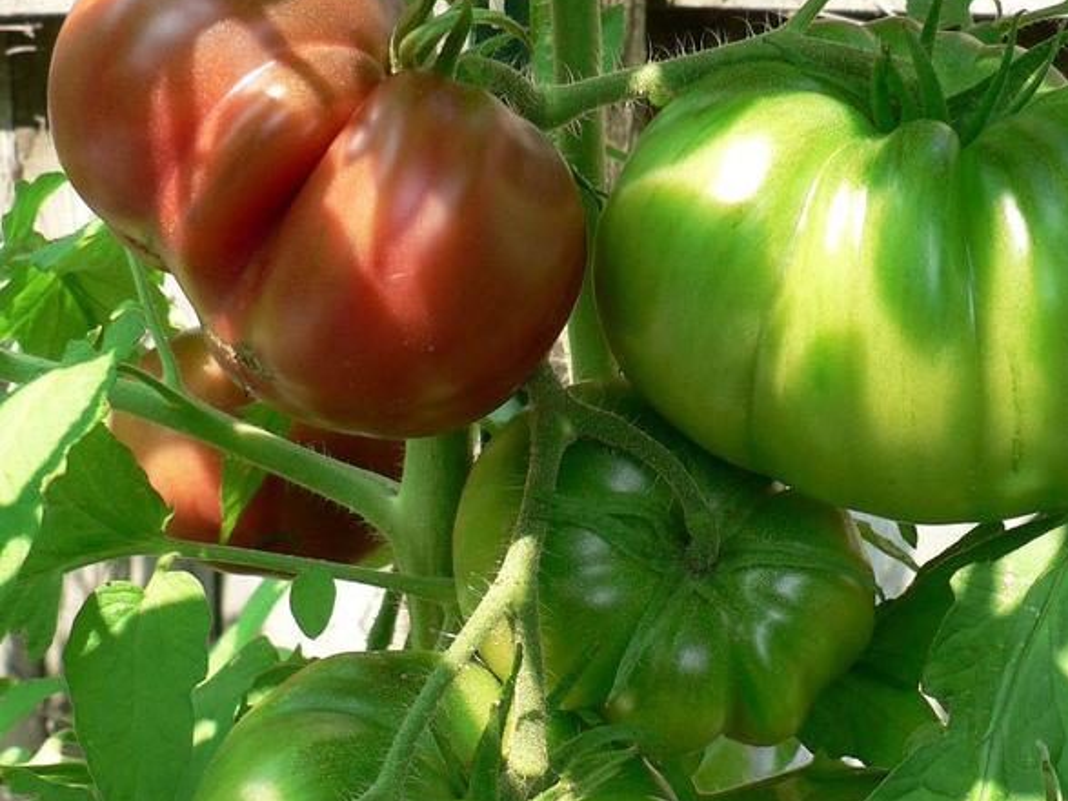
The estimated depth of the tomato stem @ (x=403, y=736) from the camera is 39.8 cm.
